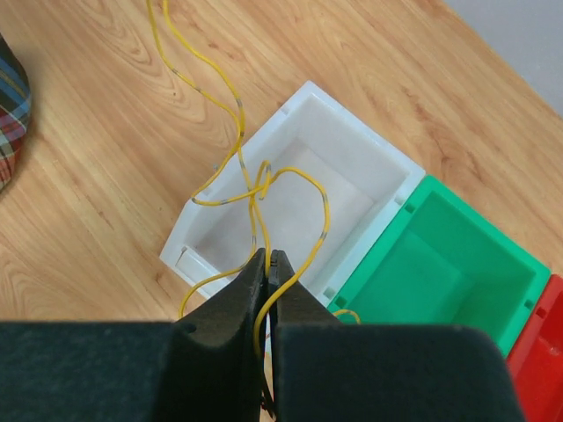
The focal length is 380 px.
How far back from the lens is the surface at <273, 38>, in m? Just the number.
0.406
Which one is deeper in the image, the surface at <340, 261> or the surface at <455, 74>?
surface at <455, 74>
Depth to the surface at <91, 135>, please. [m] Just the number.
0.352
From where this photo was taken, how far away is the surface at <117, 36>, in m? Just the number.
0.384
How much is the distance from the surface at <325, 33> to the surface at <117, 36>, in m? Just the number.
0.219
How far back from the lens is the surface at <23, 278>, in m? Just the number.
0.312
